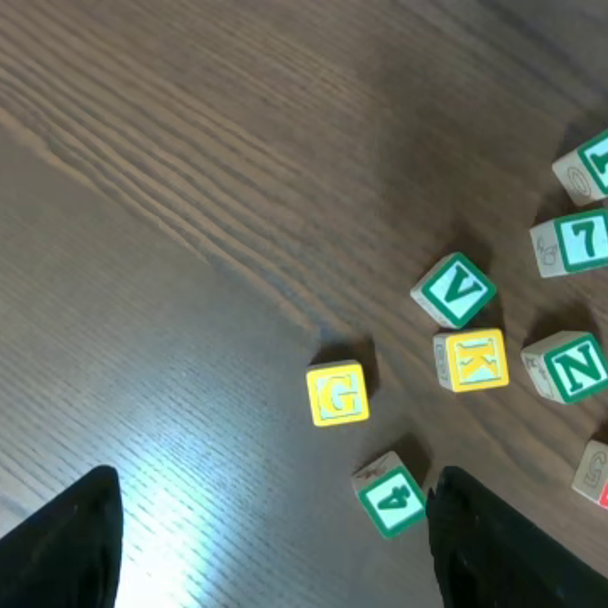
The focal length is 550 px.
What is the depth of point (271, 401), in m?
0.326
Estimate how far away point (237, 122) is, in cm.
33.2
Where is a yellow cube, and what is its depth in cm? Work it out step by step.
Pixel: (336, 379)
Edges: (332, 364), (342, 422)
Apparent span = sqrt((342 - 332)^2 + (422 - 364)^2) = 59 px
Physical span ≈ 3.2 cm
Distance = focal length * physical span / apparent span = 550 * 3.2 / 59 = 29.8 cm
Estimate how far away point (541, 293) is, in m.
0.318
